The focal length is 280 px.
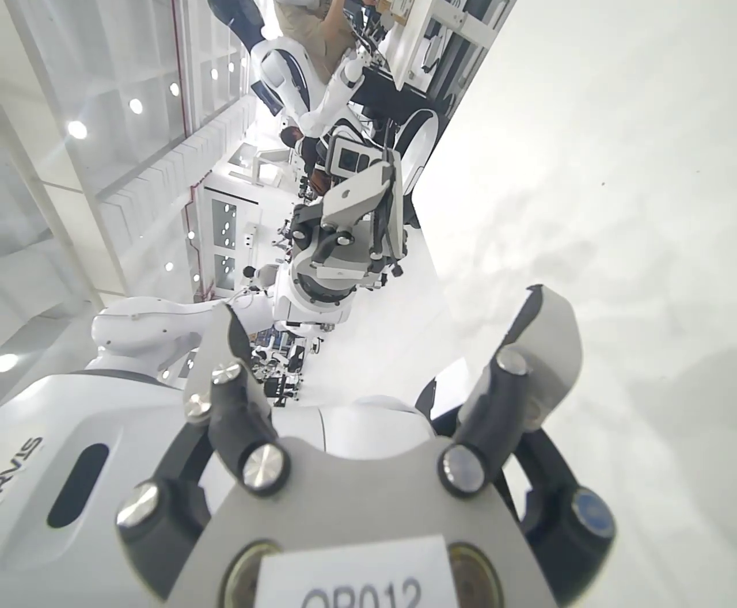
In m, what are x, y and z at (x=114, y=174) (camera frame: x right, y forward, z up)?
(-4.204, 4.147, 1.915)

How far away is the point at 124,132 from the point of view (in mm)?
4062

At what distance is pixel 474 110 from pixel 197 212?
6.64 meters

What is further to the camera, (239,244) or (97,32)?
(239,244)

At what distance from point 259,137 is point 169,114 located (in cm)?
195.1

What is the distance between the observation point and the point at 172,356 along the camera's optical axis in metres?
0.48

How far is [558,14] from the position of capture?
0.27 meters

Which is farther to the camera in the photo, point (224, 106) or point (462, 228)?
point (224, 106)

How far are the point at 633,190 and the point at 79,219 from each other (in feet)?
18.72

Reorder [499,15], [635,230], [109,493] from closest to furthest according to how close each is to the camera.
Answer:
[635,230] → [109,493] → [499,15]

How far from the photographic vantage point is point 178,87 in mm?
4670

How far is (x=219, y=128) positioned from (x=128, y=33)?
1824mm

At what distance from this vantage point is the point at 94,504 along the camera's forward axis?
0.26 meters

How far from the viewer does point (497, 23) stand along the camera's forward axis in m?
1.60

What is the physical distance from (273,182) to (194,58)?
237.4 cm

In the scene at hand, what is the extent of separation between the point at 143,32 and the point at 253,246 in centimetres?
360.9

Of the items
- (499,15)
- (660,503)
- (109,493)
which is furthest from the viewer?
(499,15)

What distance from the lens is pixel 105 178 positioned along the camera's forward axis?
159.33 inches

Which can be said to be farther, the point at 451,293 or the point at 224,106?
the point at 224,106

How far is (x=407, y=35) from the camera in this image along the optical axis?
1.17 metres

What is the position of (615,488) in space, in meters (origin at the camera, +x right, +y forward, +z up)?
(0.144, 0.153, -0.117)

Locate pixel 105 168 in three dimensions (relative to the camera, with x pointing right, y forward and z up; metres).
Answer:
(-4.202, 3.997, 1.938)

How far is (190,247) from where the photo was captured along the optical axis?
18.941 ft
